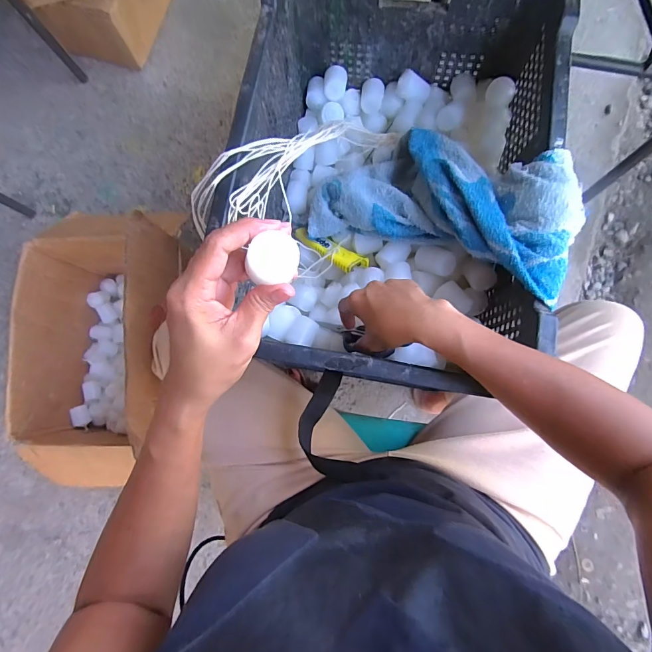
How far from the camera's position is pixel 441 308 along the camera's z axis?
348 millimetres

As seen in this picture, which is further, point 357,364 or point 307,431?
point 307,431

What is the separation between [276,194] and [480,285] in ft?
1.16

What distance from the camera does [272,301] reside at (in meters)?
0.27

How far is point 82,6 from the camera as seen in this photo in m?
0.97

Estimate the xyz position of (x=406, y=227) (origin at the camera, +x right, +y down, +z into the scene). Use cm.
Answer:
(10.8, -13.3, 50.2)

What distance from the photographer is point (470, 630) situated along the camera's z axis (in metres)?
0.18

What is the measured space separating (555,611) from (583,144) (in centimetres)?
123.8

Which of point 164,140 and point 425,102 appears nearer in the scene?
point 425,102

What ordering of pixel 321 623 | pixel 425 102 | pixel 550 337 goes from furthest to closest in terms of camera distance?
pixel 425 102, pixel 550 337, pixel 321 623

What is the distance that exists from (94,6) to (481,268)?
3.935ft

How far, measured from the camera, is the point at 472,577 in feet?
0.67

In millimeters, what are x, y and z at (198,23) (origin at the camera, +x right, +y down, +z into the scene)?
(-390, -923, 1134)

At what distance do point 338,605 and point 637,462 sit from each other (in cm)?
21.4

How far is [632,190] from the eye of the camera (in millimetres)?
1012

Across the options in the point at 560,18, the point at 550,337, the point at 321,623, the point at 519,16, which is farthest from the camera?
the point at 519,16

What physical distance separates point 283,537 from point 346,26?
657mm

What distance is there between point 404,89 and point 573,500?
0.64 metres

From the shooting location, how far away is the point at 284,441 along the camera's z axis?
47.8cm

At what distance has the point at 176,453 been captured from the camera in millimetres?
285

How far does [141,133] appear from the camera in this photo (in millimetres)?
1102

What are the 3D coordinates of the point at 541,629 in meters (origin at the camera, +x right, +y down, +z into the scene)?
(0.101, 0.142, 0.174)
